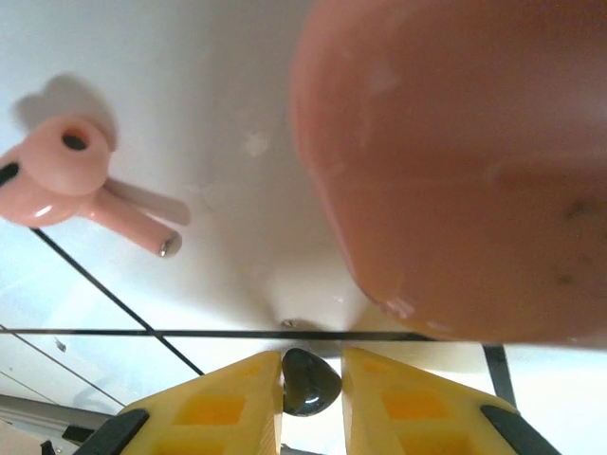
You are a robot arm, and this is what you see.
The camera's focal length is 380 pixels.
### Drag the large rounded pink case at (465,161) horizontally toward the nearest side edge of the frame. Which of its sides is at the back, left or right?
Left.

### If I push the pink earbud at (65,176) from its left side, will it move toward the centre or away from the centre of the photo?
Toward the centre.

